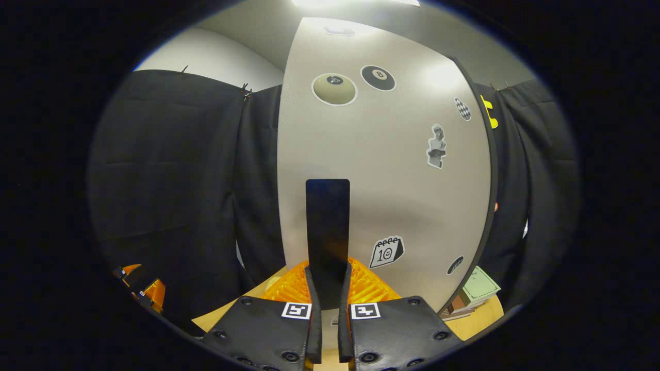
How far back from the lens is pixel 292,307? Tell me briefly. Its depth is about 6.4 centimetres.
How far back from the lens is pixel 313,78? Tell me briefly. Its depth is about 12.9 centimetres.
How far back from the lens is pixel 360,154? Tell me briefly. Its depth is about 13.8 centimetres.
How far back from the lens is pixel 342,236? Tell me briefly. Its depth is about 11.0 centimetres.
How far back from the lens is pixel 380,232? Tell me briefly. Its depth is about 14.4 centimetres.
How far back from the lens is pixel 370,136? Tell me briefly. Its depth is about 13.8 centimetres.
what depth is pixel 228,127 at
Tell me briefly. 39.7 centimetres.
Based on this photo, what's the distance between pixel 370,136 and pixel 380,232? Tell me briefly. Estimated: 10.1 centimetres.
